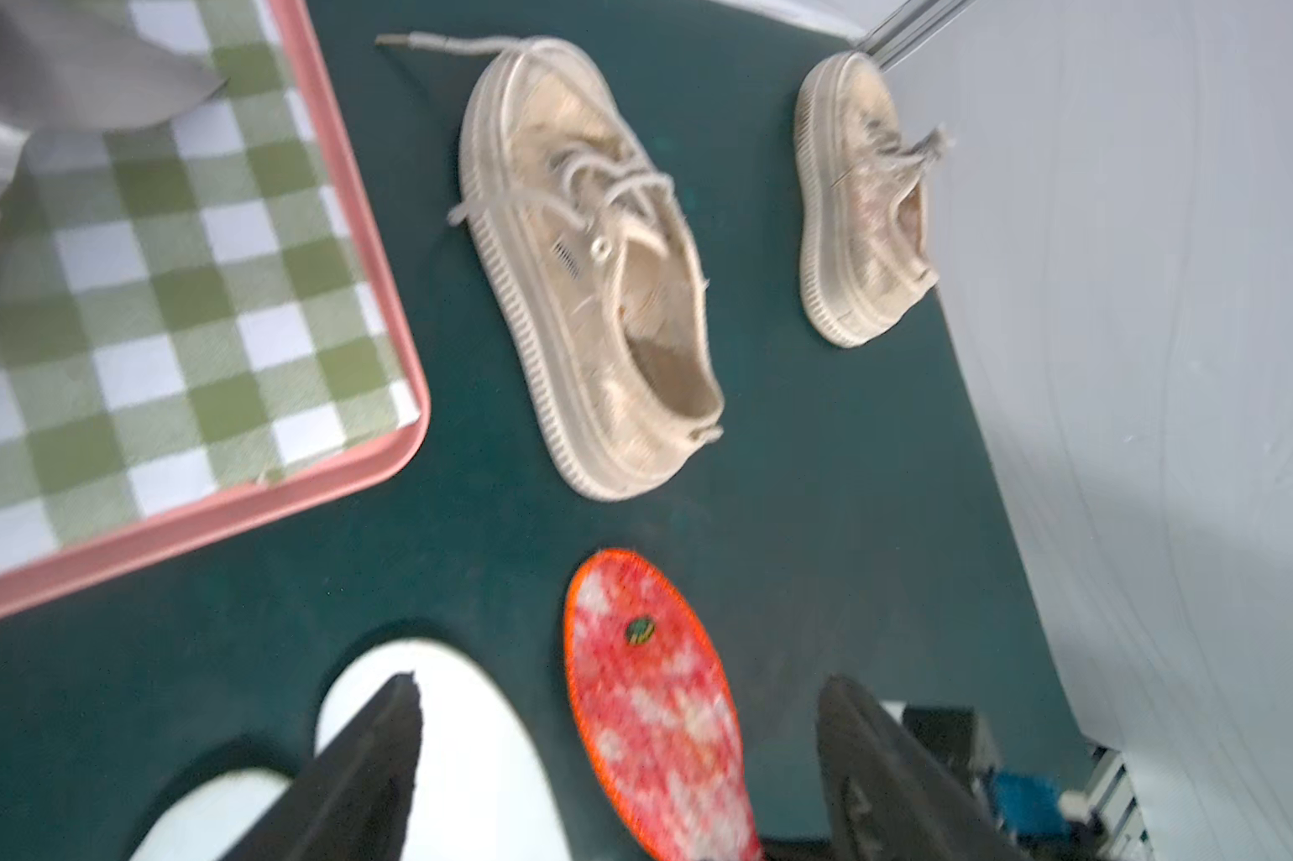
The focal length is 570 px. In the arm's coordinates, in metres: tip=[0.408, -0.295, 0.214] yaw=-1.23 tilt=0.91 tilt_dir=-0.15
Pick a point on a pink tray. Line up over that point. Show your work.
Pink tray: at (371, 253)
Going straight down, the gripper lands at: (406, 638)
Offset right in the image ≈ -0.036 m
Offset up in the image ≈ 0.165 m
Image right, in the arm's axes = (cos(yaw), sin(yaw)) = (cos(-1.23), sin(-1.23)) = (0.334, -0.942)
Image up, in the arm's axes = (-sin(yaw), cos(yaw)) = (0.942, 0.334)
Move = offset right × image right + offset up × image up = -0.036 × (0.334, -0.942) + 0.165 × (0.942, 0.334) = (0.143, 0.089) m
Target = tip + move = (0.408, -0.295) + (0.143, 0.089) = (0.551, -0.206) m
Distance to move = √(0.143² + 0.089²) = 0.168 m
Already lined up (within 0.02 m)? 0.168 ≥ 0.02, so no
